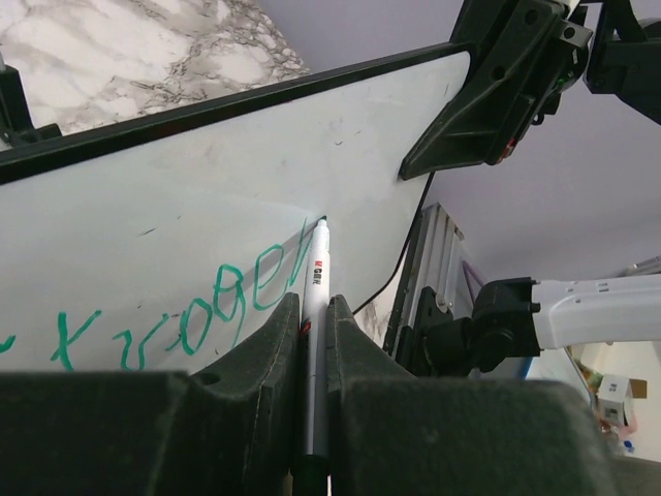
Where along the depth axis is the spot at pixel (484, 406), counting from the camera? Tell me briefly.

Around 0.032 metres.

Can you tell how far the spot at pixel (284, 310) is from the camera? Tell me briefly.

It's about 0.126 metres away.

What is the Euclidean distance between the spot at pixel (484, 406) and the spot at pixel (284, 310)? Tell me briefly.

My estimate is 0.097 metres.

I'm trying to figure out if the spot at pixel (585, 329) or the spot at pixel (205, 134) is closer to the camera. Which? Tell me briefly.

Pretty sure it's the spot at pixel (205, 134).

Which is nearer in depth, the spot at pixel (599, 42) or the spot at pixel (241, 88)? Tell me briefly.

The spot at pixel (599, 42) is closer to the camera.

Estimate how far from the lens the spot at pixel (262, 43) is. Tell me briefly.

Around 0.523 metres.

